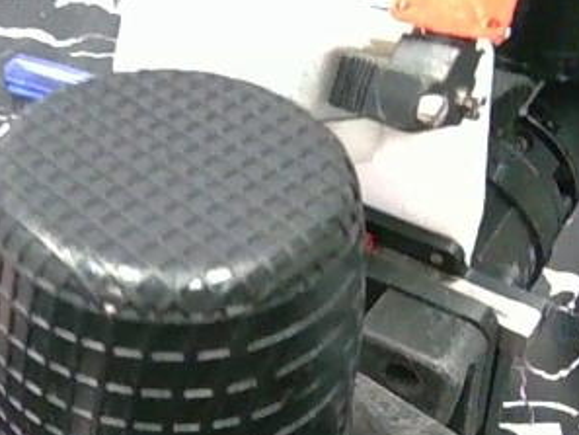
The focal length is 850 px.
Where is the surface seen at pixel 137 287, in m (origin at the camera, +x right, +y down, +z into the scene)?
(-0.013, 0.006, 0.073)

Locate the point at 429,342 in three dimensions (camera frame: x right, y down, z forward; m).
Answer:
(0.026, 0.024, 0.166)

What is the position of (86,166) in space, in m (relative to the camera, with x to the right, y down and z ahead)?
(-0.020, -0.005, 0.082)

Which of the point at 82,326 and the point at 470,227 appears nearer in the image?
the point at 82,326

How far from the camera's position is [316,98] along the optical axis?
0.139 meters

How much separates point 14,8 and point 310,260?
1.691 feet

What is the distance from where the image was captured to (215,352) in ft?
0.251

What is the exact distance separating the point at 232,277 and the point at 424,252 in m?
0.112

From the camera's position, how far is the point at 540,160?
231 millimetres

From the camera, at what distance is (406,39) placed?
0.140m

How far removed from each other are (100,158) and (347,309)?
0.096 feet

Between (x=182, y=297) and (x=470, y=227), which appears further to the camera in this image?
(x=470, y=227)

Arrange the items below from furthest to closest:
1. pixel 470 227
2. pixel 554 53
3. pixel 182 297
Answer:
pixel 554 53 > pixel 470 227 > pixel 182 297

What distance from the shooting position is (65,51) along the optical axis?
20.32 inches

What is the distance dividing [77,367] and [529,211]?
17.0cm

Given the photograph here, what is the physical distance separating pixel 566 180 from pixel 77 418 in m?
0.189

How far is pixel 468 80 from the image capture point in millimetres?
148

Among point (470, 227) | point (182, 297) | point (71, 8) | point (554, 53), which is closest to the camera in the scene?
point (182, 297)

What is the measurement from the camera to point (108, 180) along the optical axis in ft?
0.266

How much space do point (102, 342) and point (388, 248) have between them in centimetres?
11.9

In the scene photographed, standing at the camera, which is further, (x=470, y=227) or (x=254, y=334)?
(x=470, y=227)

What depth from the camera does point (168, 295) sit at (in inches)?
2.89

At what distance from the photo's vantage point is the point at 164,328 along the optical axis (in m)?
0.074
